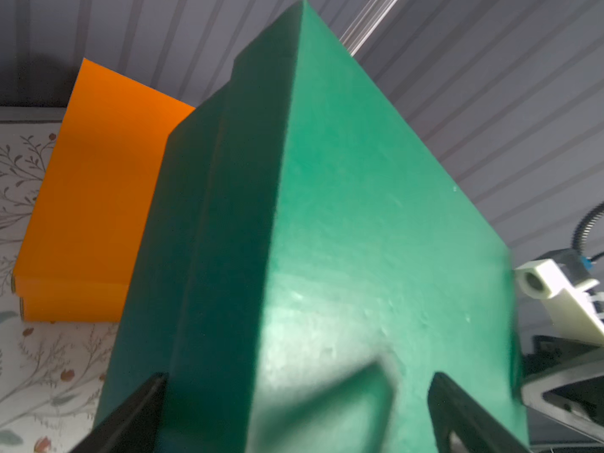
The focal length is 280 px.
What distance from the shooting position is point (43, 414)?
0.846 feet

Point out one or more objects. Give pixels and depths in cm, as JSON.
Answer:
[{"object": "orange shoebox", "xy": [98, 192], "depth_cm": 26.4}, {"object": "green shoebox", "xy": [332, 235], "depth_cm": 9.2}]

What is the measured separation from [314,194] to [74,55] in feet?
1.54

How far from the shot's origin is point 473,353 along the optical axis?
0.591 ft

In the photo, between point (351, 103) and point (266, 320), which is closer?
point (266, 320)

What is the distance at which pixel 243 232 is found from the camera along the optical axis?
0.08 meters

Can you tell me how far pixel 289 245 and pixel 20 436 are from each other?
1.104 feet

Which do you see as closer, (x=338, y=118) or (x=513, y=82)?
(x=338, y=118)

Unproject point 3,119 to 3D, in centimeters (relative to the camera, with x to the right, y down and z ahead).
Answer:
(-38.0, -12.8, 35.6)

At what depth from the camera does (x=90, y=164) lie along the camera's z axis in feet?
0.89

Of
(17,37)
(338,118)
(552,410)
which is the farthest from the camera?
(17,37)

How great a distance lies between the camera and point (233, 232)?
0.09 metres

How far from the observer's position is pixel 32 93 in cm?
38.1

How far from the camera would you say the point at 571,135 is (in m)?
0.52

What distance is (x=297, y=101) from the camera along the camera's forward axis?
87mm

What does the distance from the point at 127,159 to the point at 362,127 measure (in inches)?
10.98

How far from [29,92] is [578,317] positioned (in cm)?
68.7

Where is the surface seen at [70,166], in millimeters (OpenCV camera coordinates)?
(-214, -52, 259)
